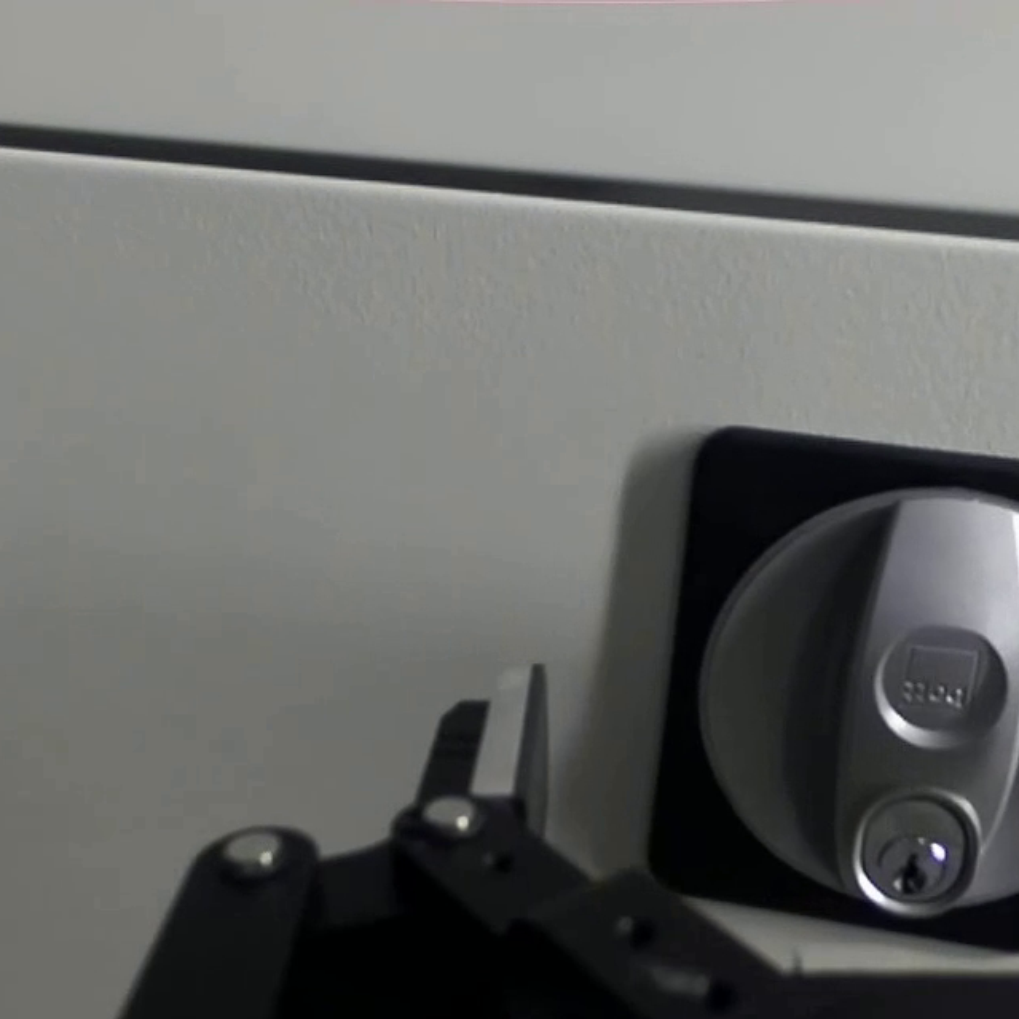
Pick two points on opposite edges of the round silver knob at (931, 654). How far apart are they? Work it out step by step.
Actual size ≈ 7.2 cm
Endpoints: (869, 902), (972, 492)
Apparent size = sqrt((972 - 869)^2 + (902 - 492)^2) = 423 px
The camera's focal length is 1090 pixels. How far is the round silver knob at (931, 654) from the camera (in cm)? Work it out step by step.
Depth = focal length * actual size / apparent size = 1090 * 7.2 / 423 = 18.6 cm
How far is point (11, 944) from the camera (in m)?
0.240
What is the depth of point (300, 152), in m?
0.206
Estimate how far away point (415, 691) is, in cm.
21.3
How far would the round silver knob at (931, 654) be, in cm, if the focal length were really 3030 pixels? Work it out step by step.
Depth = focal length * actual size / apparent size = 3030 * 7.2 / 423 = 51.6 cm
